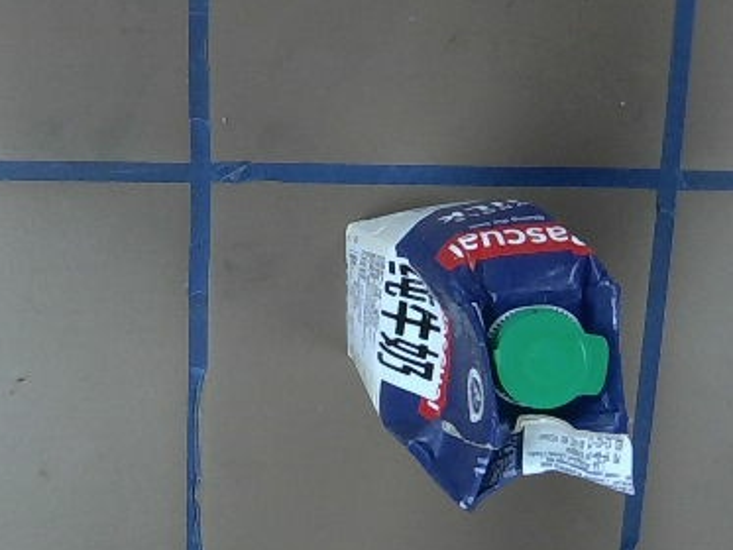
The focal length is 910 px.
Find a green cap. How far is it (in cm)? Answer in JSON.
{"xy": [551, 364], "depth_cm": 28.4}
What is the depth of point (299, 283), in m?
0.470
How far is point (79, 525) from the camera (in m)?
0.495
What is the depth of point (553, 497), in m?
0.495
